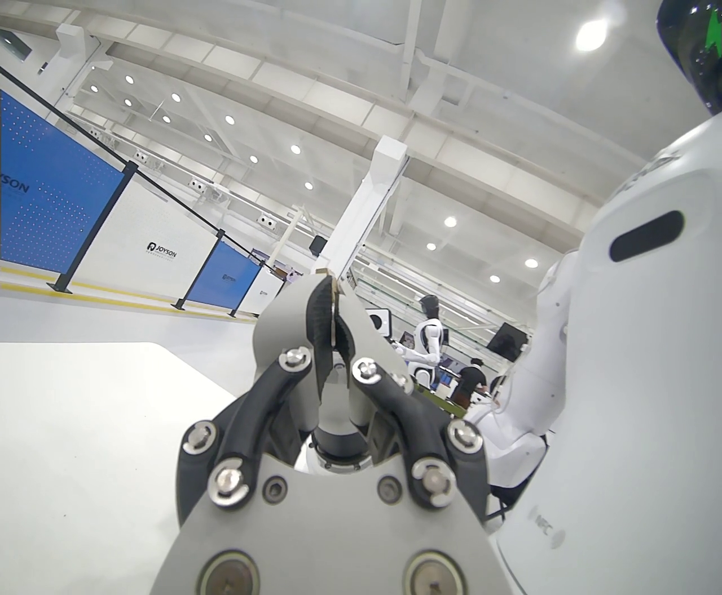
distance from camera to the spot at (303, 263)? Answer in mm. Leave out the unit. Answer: 7693
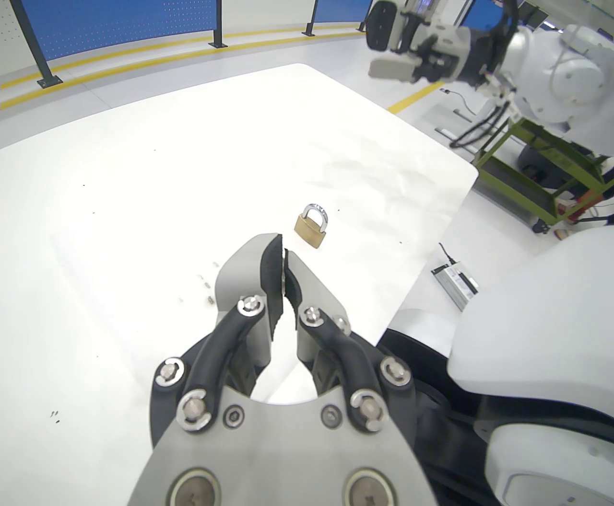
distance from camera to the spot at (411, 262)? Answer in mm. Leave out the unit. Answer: 355
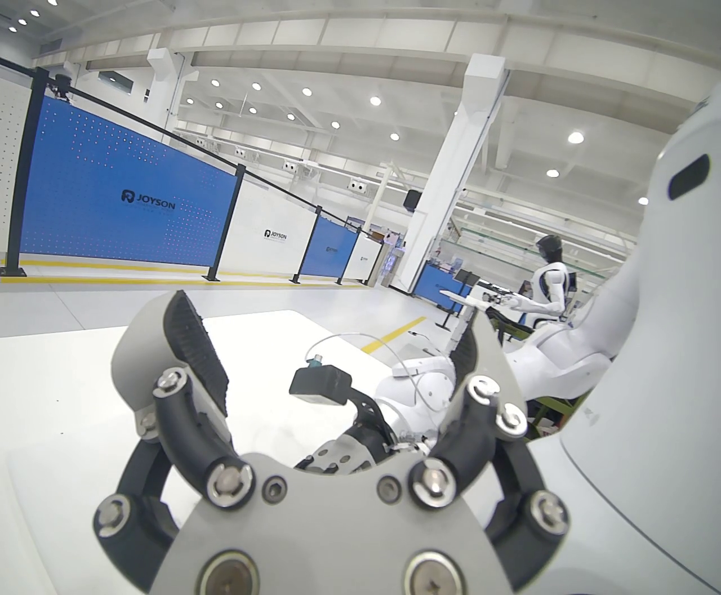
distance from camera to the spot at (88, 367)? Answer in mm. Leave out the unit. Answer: 385
